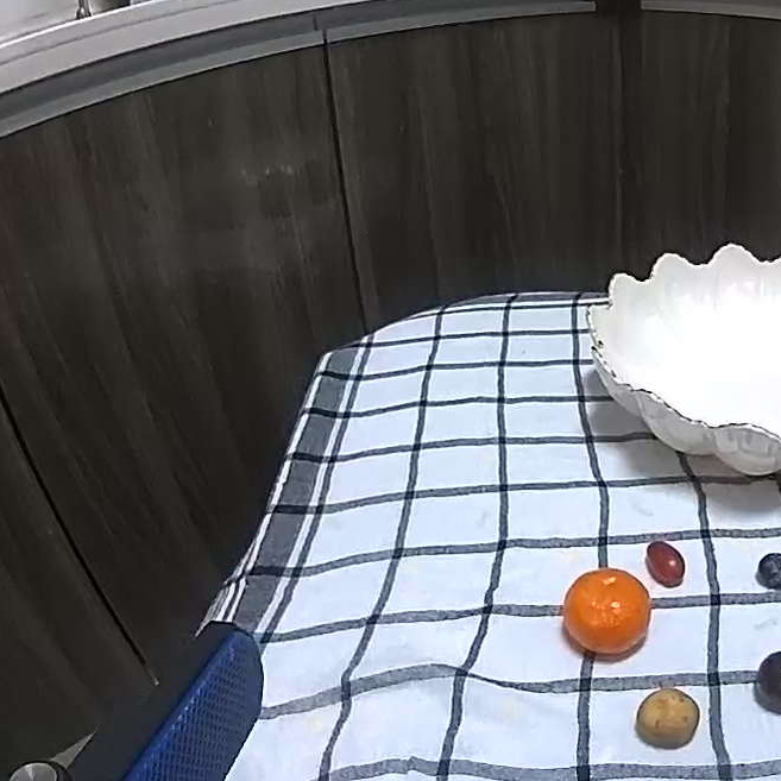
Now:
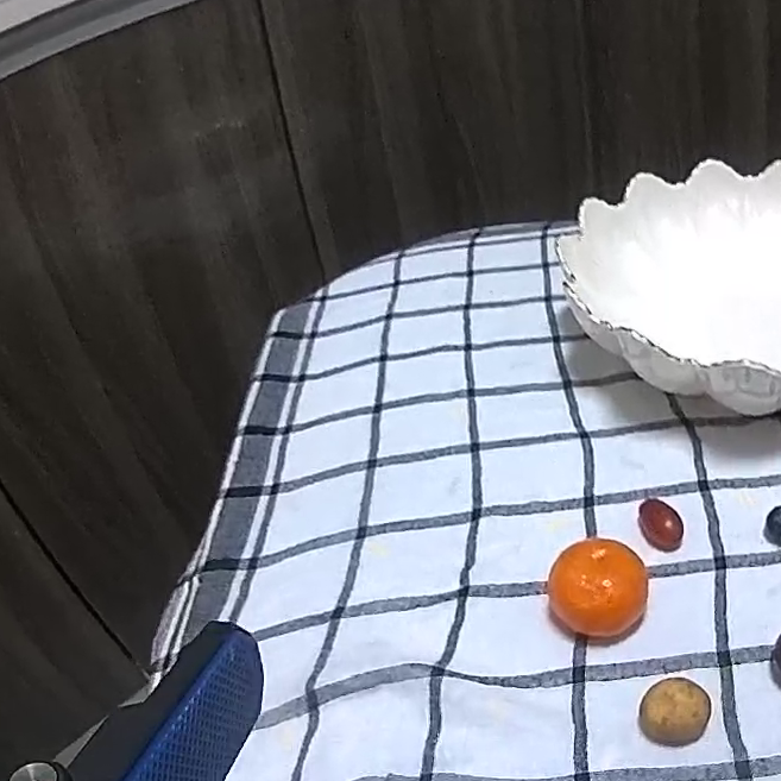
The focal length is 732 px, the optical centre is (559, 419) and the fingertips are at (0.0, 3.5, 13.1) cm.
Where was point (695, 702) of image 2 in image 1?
[685, 708]
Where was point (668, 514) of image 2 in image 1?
[672, 555]
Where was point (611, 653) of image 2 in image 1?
[615, 668]
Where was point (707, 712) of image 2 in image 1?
[696, 720]
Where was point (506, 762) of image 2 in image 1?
[517, 753]
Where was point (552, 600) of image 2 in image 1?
[565, 620]
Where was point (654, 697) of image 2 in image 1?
[650, 703]
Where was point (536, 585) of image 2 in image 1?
[552, 607]
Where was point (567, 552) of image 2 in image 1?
[581, 578]
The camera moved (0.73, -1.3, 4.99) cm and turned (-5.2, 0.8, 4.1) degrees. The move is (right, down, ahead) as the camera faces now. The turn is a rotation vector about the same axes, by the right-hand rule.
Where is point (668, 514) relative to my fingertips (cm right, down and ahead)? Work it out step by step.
Same point in image 1: (672, 555)
Lens distortion: small
Without the rotation = (672, 555) rotated by (5.2, -0.8, -4.1) degrees = (667, 479)
Parallax in y = 479 − 514 = -35 px
Pixels from centre = 479 − 419 = 60 px
Depth = (focal length × move down − pixels from centre × move ahead) / parallax = (732 × (-1.3) − 60 × 4.99) / (-35) = (-951.6 − 299.4) / (-35) = -1251 / (-35) = 35.7 cm
Right of the camera = (x − centre x) × depth / focal length = (668 − 559) × 35.7 / 732 = 5.3 cm
Down from the camera = (y − centre y) × depth / focal length = (514 − 419) × 35.7 / 732 = 4.6 cm
From the fingertips = (right, down, depth) − fingertips = (5.3, 4.6, 35.7) − (0.0, 3.5, 13.1) = (5.3, 1.1, 22.6) cm
Between the fingers? no
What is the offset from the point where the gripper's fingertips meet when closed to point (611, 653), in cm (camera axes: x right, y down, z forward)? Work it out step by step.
Same point in image 1: (615, 668)
Lens distortion: small
Without the rotation = (615, 668) rotated by (5.2, -0.8, -4.1) degrees = (618, 592)
Parallax in y = 592 − 653 = -61 px
Pixels from centre = 592 − 419 = 173 px
Depth = (focal length × move down − pixels from centre × move ahead) / parallax = (732 × (-1.3) − 173 × 4.99) / (-61) = (-951.6 − 863.27) / (-61) = -1814.87 / (-61) = 29.8 cm
Right of the camera ≈ 2.2 cm
Down from the camera ≈ 9.9 cm
From the fingertips = (right, down, depth) − fingertips = (2.2, 9.9, 29.8) − (0.0, 3.5, 13.1) = (2.2, 6.4, 16.7) cm
Between the fingers? no
